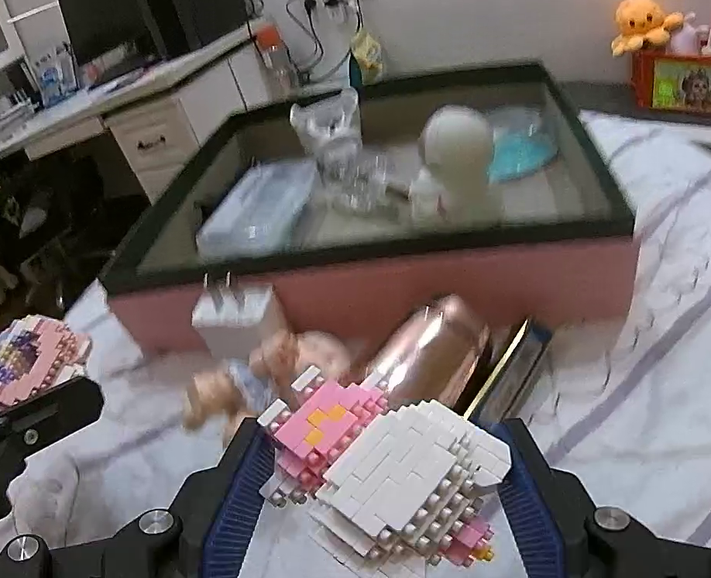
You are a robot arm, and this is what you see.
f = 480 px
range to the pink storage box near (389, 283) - 209 mm.
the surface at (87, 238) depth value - 1903 mm.
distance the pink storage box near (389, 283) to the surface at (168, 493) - 141 mm.
